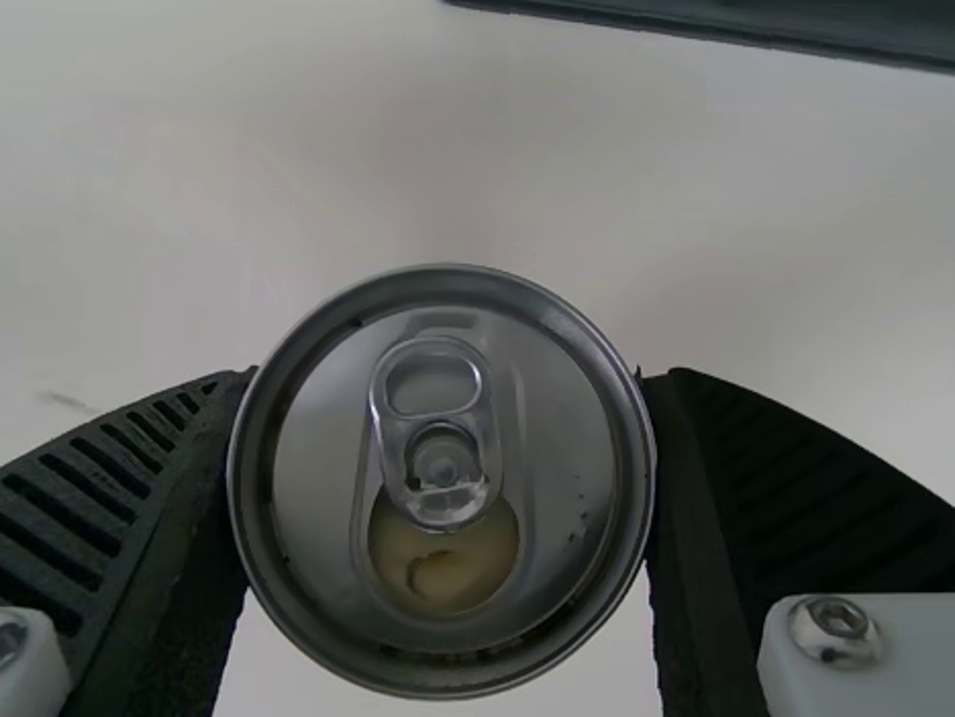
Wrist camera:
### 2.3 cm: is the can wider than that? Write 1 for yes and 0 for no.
1

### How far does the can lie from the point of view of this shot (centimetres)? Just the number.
9.6

